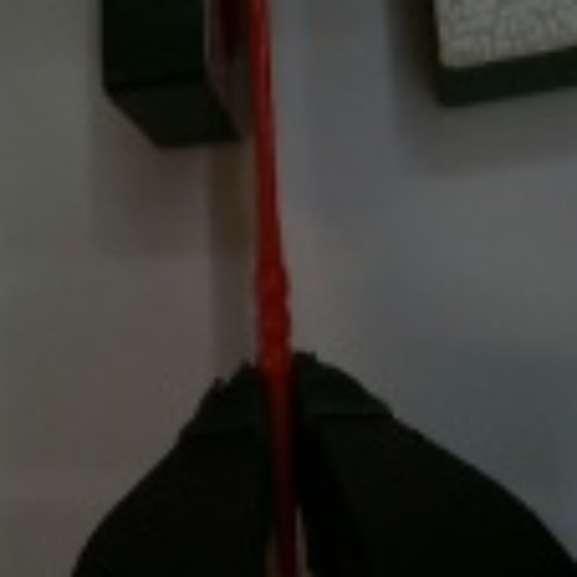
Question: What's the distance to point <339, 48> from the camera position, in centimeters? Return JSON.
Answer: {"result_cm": 17.7}

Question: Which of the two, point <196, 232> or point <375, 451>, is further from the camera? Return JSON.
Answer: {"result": "point <196, 232>"}

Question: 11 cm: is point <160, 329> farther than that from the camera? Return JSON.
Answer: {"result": true}

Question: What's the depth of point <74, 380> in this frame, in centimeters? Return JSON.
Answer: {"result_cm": 18.4}

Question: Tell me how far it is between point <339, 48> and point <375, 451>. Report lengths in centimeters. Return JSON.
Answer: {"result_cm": 9.4}

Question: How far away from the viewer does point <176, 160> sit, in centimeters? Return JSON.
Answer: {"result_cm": 18.2}

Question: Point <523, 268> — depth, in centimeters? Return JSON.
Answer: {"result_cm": 16.9}

